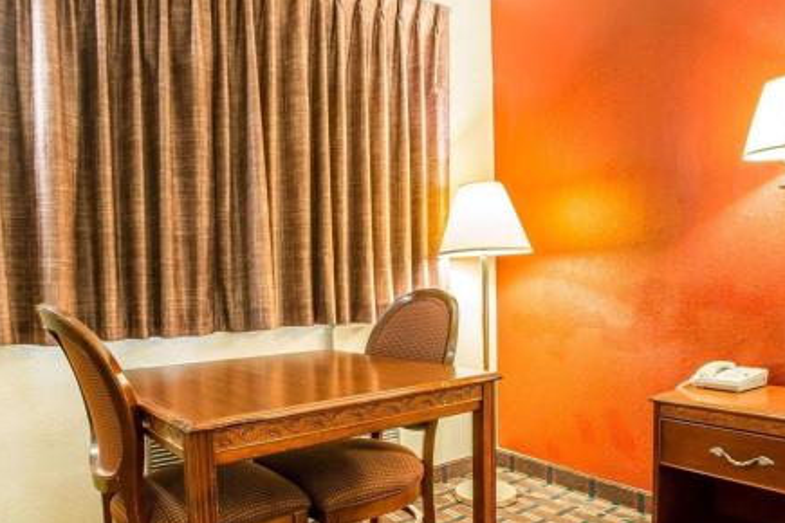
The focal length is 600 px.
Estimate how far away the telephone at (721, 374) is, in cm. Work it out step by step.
Opposite edges: (692, 374), (768, 383)
True size across the view ≈ 26.7 cm
Size in pixels = √((768 - 692)² + (383 - 374)²) = 77 px
Depth = focal length · true size / size in pixels = 600 · 26.7 / 77 = 208.1 cm
